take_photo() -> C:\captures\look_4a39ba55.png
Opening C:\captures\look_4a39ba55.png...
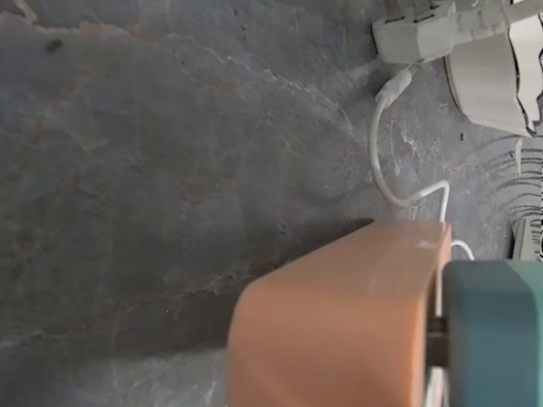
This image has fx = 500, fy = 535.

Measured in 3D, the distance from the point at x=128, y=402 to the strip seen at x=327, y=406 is 2.2 inches.
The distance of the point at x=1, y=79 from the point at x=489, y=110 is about 11.2 inches.
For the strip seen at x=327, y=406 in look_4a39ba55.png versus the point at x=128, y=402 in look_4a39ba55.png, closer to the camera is the strip seen at x=327, y=406 in look_4a39ba55.png.
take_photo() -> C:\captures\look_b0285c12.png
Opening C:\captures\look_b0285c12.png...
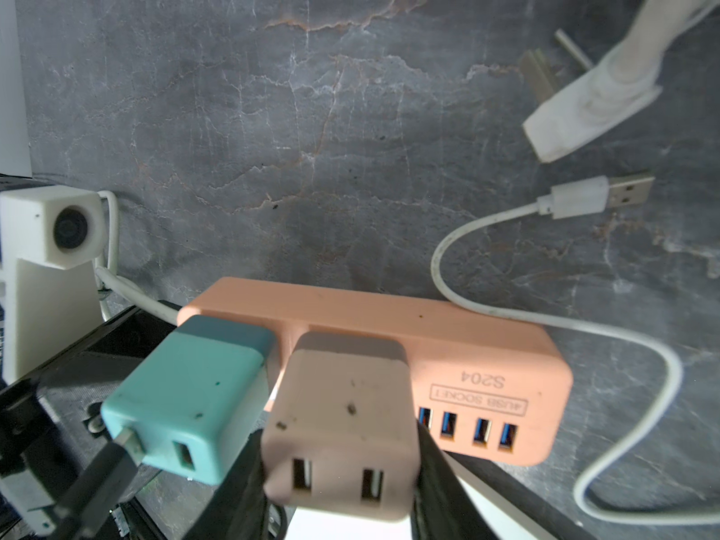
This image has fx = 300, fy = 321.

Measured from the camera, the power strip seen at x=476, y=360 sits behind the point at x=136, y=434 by 1.1 inches.
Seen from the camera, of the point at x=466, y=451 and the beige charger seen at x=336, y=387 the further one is the point at x=466, y=451.
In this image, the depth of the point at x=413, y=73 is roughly 5.7 inches.
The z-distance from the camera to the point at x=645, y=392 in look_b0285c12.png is 5.0 inches.
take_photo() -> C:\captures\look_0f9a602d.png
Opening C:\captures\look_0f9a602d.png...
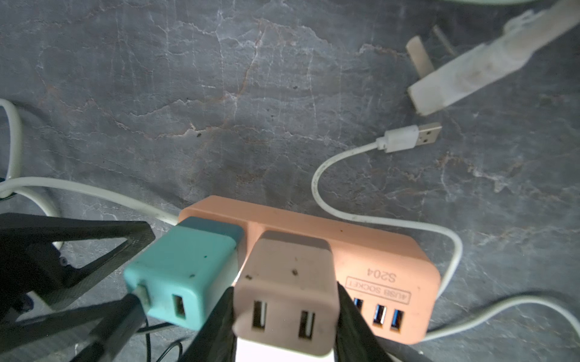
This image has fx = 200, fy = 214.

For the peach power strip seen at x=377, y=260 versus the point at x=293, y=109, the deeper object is the point at x=293, y=109.
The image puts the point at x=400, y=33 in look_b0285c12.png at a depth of 5.7 inches.
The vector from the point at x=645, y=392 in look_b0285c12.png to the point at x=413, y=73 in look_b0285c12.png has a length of 6.3 inches.
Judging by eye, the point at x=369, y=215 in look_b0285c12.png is 6.6 inches from the camera.
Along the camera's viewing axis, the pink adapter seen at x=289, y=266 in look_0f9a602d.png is 3.4 inches out.
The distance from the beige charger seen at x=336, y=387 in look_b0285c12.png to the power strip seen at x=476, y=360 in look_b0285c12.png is 2.2 inches.
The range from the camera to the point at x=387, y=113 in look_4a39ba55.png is 9.2 inches.
